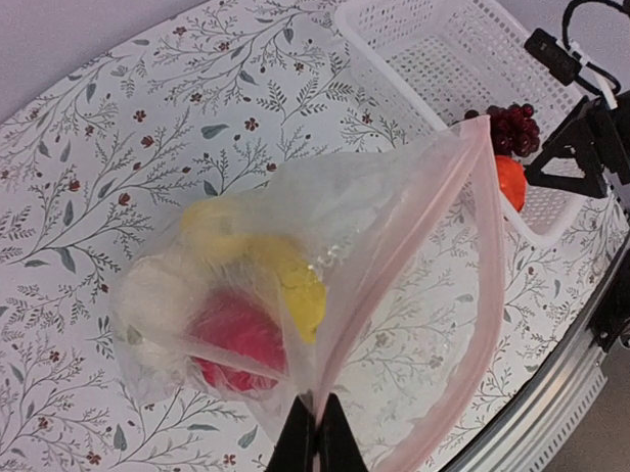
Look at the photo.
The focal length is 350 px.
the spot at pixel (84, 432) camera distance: 293 mm.
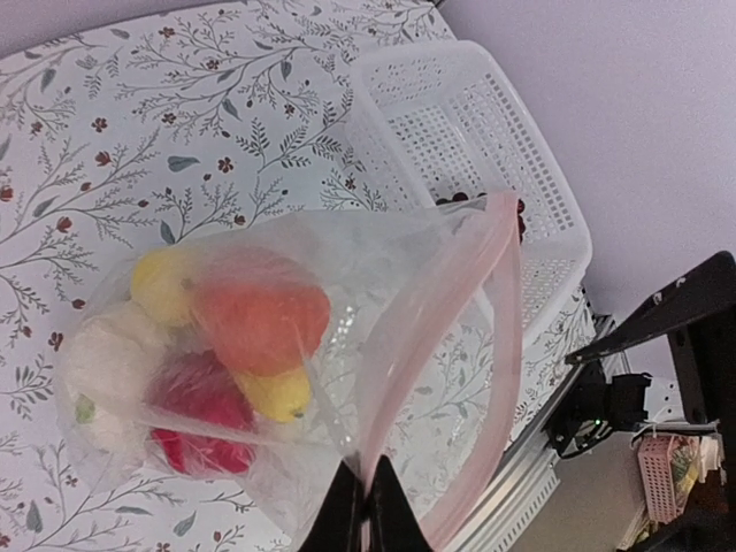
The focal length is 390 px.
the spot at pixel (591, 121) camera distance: 556 mm.
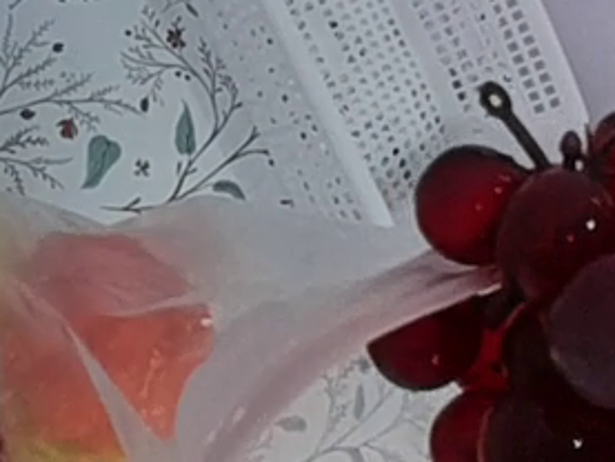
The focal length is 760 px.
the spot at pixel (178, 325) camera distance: 212 mm.
